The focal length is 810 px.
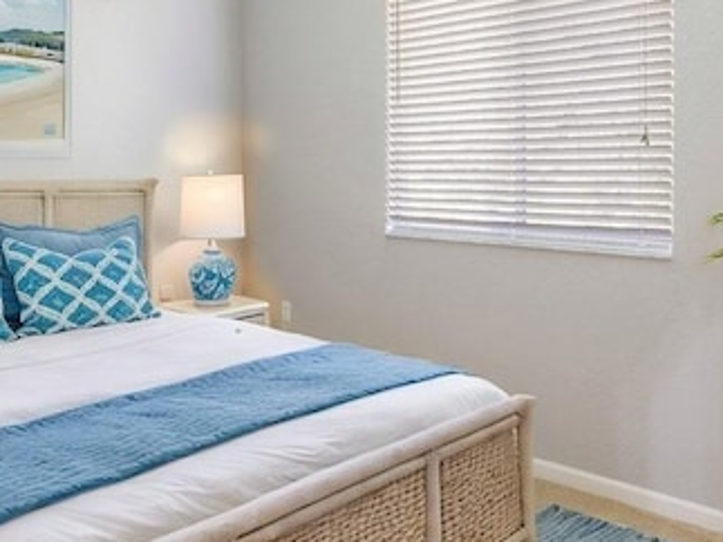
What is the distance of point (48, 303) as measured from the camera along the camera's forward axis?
10.1ft

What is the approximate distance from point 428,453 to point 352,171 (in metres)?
2.09

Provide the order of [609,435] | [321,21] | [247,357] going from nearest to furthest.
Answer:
1. [247,357]
2. [609,435]
3. [321,21]

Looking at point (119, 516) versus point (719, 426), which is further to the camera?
point (719, 426)

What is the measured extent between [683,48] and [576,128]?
501 millimetres

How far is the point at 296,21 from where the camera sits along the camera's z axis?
4.26m

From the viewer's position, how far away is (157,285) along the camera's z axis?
429 centimetres

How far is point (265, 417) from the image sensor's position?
7.16 ft

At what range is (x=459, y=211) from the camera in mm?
3759

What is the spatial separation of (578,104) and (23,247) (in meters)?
2.31

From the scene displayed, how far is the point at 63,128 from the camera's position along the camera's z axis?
3737 millimetres

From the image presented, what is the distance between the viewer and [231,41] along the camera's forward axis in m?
4.52

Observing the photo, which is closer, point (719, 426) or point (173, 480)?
point (173, 480)

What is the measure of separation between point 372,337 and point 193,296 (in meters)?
0.94

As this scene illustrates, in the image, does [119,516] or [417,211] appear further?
[417,211]

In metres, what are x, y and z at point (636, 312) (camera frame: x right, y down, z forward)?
(1.02, 0.14, 3.26)

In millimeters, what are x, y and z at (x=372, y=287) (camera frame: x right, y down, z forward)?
(45, 75, 4112)

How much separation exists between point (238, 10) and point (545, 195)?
7.12 feet

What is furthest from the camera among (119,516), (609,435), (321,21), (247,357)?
(321,21)

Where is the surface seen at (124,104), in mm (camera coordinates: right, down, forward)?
(-1223, -857, 4000)

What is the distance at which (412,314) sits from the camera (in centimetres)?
396

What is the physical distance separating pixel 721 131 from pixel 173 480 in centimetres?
225

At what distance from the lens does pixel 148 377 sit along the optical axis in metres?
2.54
